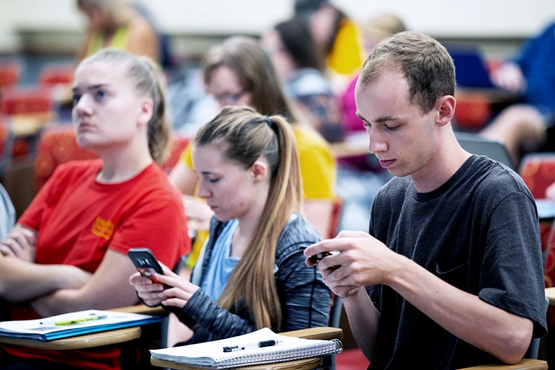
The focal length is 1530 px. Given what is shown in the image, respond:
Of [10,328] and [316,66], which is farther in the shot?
[316,66]

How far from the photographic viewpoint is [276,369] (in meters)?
2.83

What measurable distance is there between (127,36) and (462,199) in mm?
7510

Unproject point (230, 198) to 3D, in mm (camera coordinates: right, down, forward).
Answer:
(-121, 35, 3896)

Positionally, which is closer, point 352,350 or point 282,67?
point 352,350

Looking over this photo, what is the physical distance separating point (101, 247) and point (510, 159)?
6.01 ft

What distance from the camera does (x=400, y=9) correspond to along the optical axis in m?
18.1

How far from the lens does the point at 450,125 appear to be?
120 inches

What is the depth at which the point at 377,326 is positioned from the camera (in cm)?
337

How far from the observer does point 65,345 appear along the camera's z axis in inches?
136

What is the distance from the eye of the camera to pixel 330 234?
4934mm

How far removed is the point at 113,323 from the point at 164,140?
4.57 ft

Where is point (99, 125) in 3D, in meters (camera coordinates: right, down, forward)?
(-0.54, -0.18, 4.58)

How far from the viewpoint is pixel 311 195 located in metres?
5.30

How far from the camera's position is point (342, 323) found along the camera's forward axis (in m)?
4.21

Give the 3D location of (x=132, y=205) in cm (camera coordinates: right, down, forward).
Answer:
(-42, 6, 436)

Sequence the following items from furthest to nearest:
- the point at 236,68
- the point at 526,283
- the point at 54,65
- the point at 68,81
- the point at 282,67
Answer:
the point at 54,65 → the point at 68,81 → the point at 282,67 → the point at 236,68 → the point at 526,283

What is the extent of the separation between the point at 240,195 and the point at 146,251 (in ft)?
1.37

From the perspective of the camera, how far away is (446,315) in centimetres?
274

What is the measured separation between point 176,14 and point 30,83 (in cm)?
209

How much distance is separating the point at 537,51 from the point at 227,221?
762 centimetres

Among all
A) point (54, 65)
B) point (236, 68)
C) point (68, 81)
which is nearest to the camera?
point (236, 68)

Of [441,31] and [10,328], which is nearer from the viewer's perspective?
[10,328]
